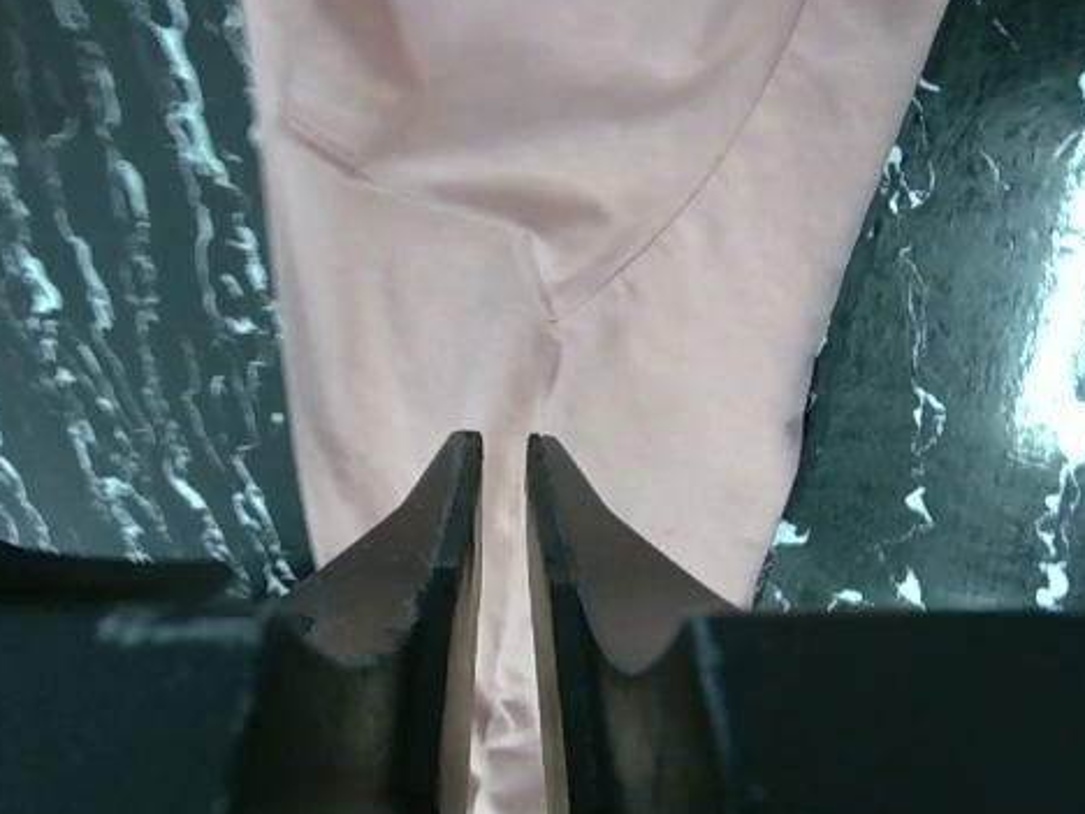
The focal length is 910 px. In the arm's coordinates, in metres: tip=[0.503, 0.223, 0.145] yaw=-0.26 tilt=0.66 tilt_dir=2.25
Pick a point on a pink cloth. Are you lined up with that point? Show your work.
Pink cloth: pixel (592, 19)
Where the gripper would land if lowered straight down: (736, 230)
Offset right in the image ≈ -0.046 m
Offset up in the image ≈ 0.047 m
Image right, in the arm's axes = (cos(yaw), sin(yaw)) = (cos(-0.26), sin(-0.26)) = (0.966, -0.257)
Image up, in the arm's axes = (-sin(yaw), cos(yaw)) = (0.257, 0.966)
Move = offset right * image right + offset up * image up = -0.046 * (0.966, -0.257) + 0.047 * (0.257, 0.966) = (-0.032, 0.057) m
Goal = tip + move = (0.503, 0.223) + (-0.032, 0.057) = (0.471, 0.280) m
Distance to move = sqrt((-0.032)^2 + 0.057^2) = 0.065 m
Lined up (within 0.02 m)? 0.065 >= 0.02, so no
